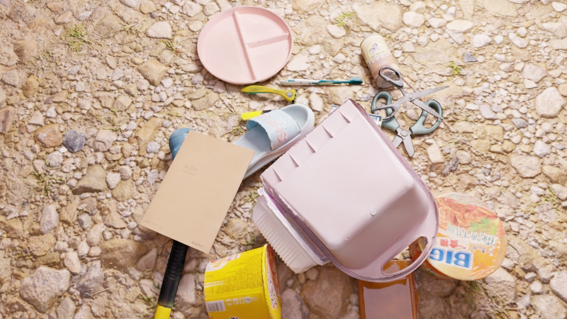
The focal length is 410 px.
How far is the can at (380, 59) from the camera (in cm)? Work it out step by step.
Opposite edges: (368, 36), (391, 85)
Actual size across the line of sight ~ 12.5 cm
Size in the image = sqrt((391 - 368)**2 + (85 - 36)**2) = 54 px
Distance from the camera = focal length * actual size / size in the image = 410 * 12.5 / 54 = 94.9 cm
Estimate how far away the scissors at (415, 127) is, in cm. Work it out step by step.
Opposite edges: (379, 91), (428, 133)
Actual size across the line of sight ~ 14.1 cm
Size in the image = sqrt((428 - 379)**2 + (133 - 91)**2) = 65 px
Distance from the camera = focal length * actual size / size in the image = 410 * 14.1 / 65 = 88.9 cm
